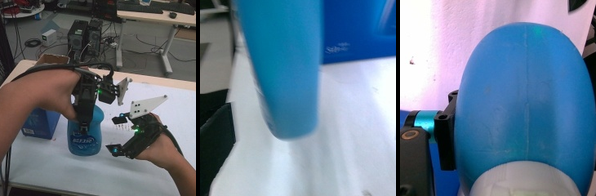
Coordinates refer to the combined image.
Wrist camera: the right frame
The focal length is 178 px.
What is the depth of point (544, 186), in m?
0.051
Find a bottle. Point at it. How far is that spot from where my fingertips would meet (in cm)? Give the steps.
Where the fingertips would meet: at (514, 109), depth: about 11.4 cm
Bottle: at (527, 102), depth: about 6.7 cm
Ahead = object depth - fingertip depth = 6.7 - 11.4 = -4.7 cm
Right of the fingertips: about 0.1 cm
Down from the fingertips: about -0.6 cm
Total distance = sqrt(ahead^2 + right^2 + down^2) = sqrt((-4.7)^2 + 0.1^2 + (-0.6)^2) = 4.7 cm
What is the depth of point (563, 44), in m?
0.078
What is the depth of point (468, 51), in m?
0.268
